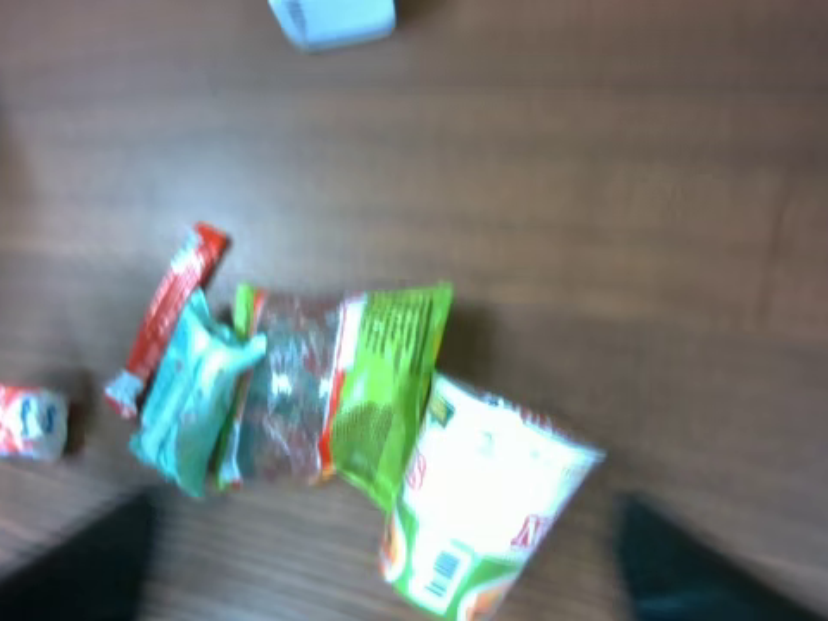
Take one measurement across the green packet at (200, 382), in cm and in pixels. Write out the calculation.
True span ≈ 10.5 cm
Endpoints: (162, 474), (225, 324)
Apparent span = sqrt((225 - 162)^2 + (474 - 324)^2) = 163 px
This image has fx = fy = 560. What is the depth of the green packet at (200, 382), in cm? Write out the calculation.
Depth = focal length * true span / apparent span = 560 * 10.5 / 163 = 36.1 cm
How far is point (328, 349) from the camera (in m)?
0.351
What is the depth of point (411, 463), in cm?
28.8
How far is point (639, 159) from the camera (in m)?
0.353
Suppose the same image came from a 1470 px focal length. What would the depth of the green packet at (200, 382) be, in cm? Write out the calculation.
Depth = focal length * true span / apparent span = 1470 * 10.5 / 163 = 94.7 cm
